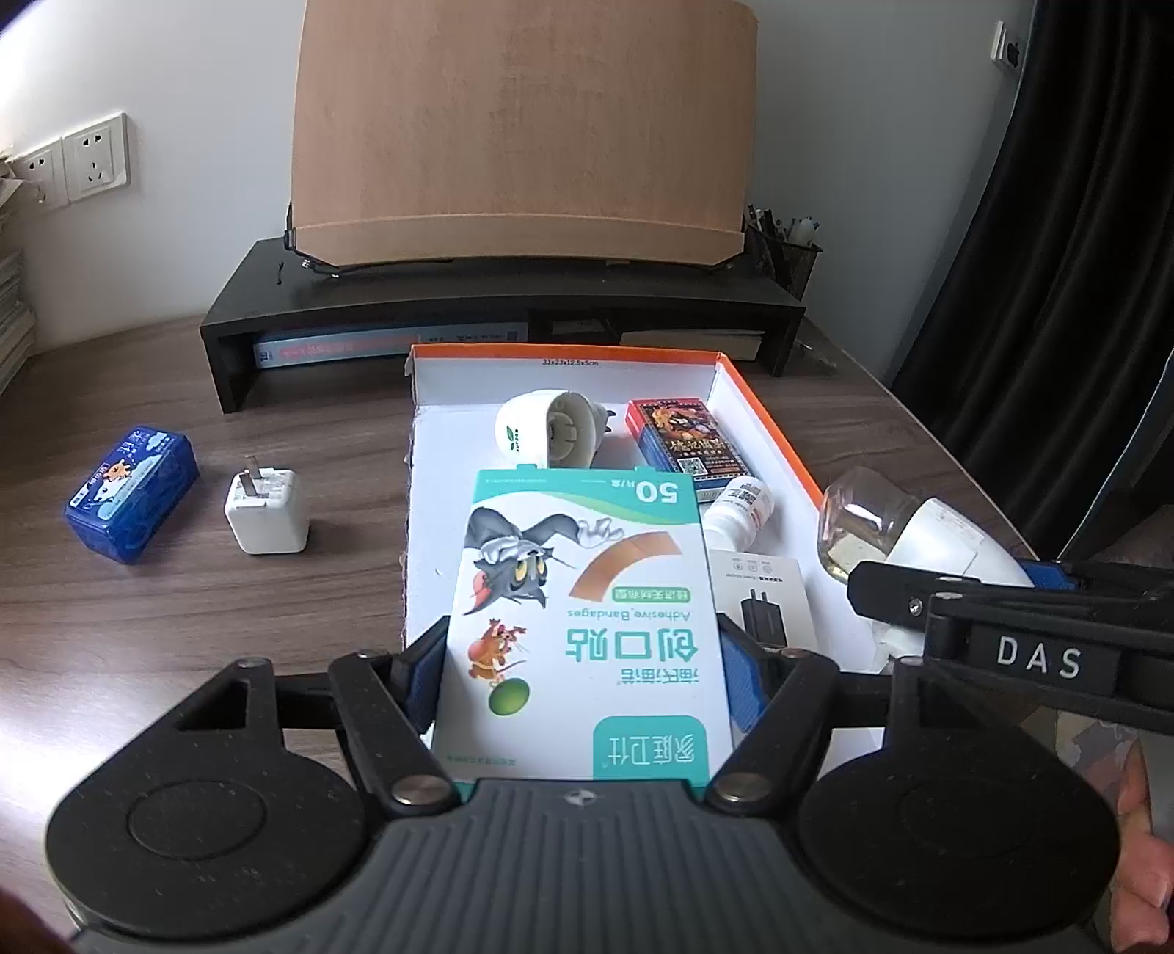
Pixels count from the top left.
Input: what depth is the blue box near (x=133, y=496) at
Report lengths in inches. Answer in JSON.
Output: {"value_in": 9.4}
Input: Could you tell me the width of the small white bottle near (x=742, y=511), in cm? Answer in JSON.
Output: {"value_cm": 3.0}
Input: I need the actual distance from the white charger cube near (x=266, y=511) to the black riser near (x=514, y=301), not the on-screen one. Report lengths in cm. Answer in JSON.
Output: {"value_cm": 22.2}
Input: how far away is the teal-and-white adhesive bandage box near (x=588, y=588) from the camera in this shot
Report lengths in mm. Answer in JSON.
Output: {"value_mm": 136}
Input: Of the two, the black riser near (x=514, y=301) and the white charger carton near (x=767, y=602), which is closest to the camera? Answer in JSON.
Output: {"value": "white charger carton"}
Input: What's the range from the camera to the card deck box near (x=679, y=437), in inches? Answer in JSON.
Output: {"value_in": 14.0}
